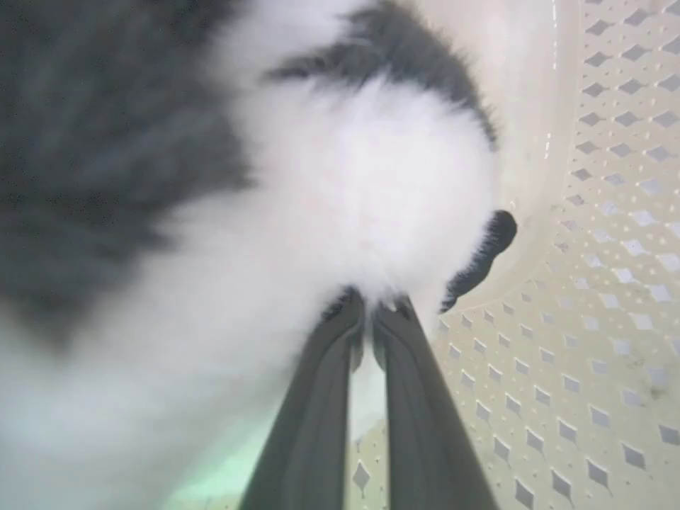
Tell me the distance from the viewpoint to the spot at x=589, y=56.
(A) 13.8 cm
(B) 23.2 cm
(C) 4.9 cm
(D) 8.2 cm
A
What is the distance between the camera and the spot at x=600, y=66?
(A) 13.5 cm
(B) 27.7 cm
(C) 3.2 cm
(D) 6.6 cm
A
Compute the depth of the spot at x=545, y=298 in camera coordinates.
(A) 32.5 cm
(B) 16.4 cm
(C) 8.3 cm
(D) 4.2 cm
B
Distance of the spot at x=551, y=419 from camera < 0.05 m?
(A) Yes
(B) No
B
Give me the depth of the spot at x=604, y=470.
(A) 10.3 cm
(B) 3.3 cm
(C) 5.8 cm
A
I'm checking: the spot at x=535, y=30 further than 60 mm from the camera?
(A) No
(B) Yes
B
